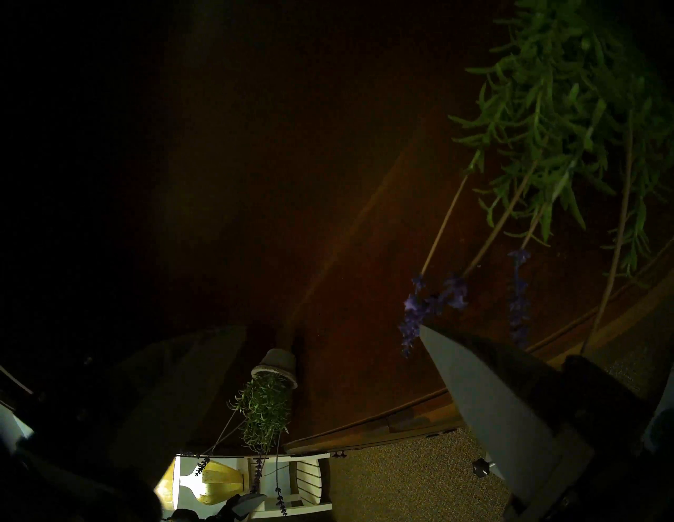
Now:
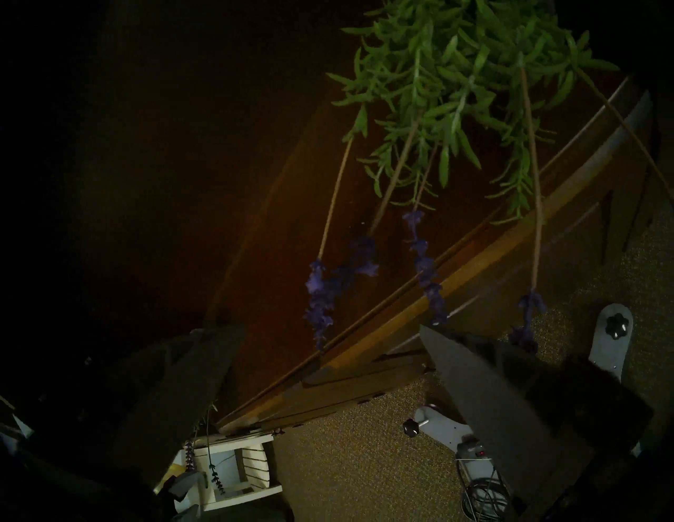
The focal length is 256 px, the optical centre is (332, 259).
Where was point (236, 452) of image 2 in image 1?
[290, 463]
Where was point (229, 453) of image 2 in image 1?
[282, 464]
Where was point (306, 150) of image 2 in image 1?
[400, 178]
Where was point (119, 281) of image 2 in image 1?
[205, 297]
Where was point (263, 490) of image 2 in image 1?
[312, 506]
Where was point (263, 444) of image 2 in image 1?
[319, 460]
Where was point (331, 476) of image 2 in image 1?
[385, 503]
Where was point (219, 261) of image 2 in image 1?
[300, 284]
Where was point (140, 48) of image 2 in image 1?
[232, 73]
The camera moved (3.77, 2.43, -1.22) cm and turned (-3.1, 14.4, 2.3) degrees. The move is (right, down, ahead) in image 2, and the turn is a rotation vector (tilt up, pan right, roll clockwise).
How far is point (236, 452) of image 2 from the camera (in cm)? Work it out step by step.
In image 1: (290, 463)
Lens distortion: too large to triangulate
Depth by eye ~ 222.4 cm
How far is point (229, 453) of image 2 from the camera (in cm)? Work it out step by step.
In image 1: (282, 464)
Lens distortion: too large to triangulate
Depth by eye ~ 221.8 cm
